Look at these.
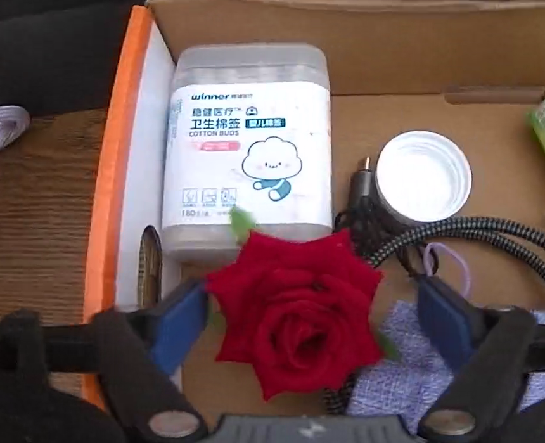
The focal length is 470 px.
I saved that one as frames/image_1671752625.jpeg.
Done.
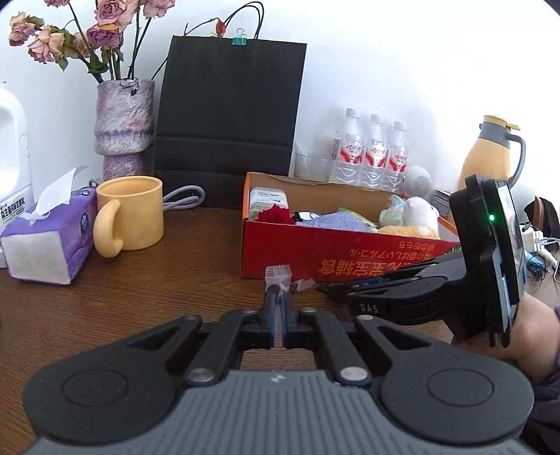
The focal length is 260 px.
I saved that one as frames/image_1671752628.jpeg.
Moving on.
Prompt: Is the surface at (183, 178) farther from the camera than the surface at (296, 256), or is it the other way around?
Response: surface at (183, 178)

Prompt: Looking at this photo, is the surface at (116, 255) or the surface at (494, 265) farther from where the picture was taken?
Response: surface at (116, 255)

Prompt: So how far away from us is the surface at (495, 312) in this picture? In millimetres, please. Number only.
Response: 98

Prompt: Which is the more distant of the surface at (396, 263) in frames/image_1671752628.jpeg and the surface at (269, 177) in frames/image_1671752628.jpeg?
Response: surface at (269, 177) in frames/image_1671752628.jpeg

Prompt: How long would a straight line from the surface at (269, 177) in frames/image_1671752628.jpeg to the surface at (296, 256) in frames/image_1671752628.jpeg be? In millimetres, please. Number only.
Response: 229

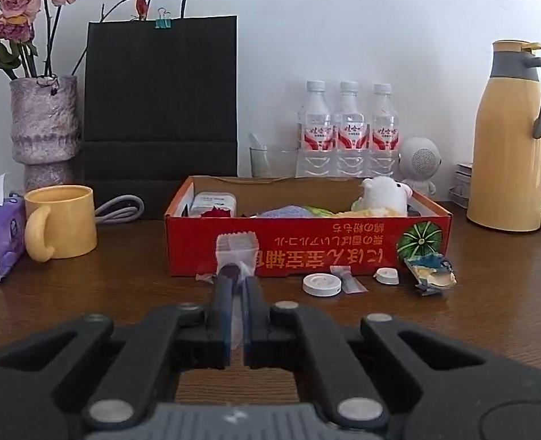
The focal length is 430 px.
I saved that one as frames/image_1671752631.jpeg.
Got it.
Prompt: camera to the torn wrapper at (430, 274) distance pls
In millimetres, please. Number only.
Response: 436

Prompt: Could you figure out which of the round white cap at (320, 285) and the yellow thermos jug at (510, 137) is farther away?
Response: yellow thermos jug

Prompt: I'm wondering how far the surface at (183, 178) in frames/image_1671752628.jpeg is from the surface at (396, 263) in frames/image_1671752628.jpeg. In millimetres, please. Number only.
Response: 387

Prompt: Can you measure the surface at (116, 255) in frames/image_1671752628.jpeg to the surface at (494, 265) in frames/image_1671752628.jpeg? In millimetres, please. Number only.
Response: 352

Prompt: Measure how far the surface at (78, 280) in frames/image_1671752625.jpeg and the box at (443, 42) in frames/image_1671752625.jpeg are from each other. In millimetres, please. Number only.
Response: 195

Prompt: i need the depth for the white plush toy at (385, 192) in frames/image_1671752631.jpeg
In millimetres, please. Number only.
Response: 526

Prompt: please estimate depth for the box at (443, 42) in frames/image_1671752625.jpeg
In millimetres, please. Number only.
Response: 184

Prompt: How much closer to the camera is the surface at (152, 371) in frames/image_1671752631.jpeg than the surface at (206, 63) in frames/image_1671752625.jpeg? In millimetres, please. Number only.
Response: 109

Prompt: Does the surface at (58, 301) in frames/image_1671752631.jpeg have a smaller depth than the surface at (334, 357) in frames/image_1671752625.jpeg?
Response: nope

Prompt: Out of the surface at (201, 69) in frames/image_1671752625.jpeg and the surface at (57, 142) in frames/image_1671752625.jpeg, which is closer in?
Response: surface at (201, 69) in frames/image_1671752625.jpeg

